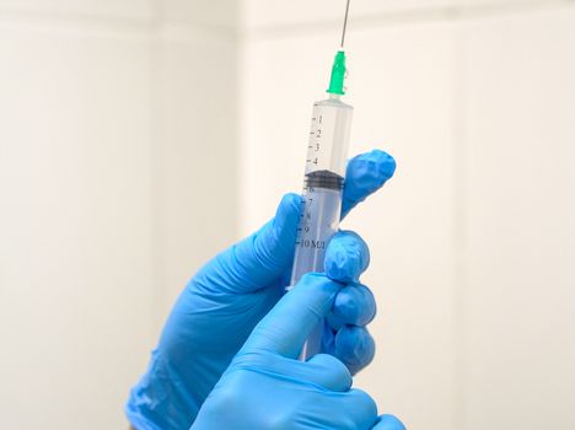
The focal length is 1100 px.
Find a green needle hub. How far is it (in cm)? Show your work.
Position in the image: (338, 74)
Edges: (336, 93), (340, 50)
Apparent span = sqrt((340 - 336)^2 + (93 - 50)^2) = 43 px
Physical span ≈ 1.8 cm
Distance = focal length * physical span / apparent span = 1100 * 1.8 / 43 = 46.0 cm
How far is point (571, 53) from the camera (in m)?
0.577
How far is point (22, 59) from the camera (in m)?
0.607
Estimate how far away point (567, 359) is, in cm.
57.8
